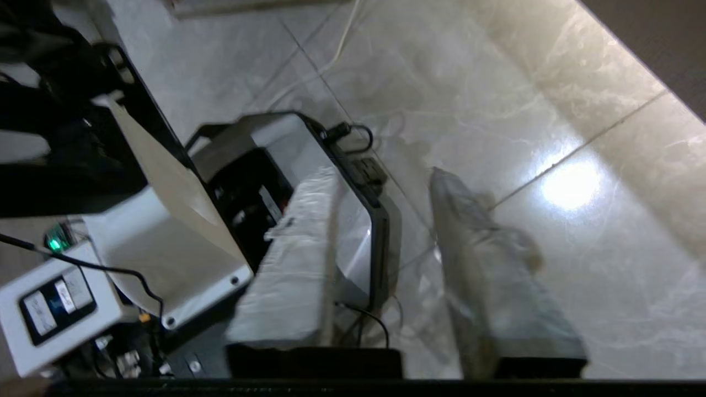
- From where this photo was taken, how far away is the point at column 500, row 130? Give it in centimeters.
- 67 cm
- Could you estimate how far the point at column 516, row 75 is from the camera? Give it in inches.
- 26 in
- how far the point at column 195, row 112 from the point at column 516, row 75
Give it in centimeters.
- 78 cm
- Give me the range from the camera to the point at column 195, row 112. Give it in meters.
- 0.94 m
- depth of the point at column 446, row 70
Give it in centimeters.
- 71 cm
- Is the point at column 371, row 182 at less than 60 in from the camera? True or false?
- true
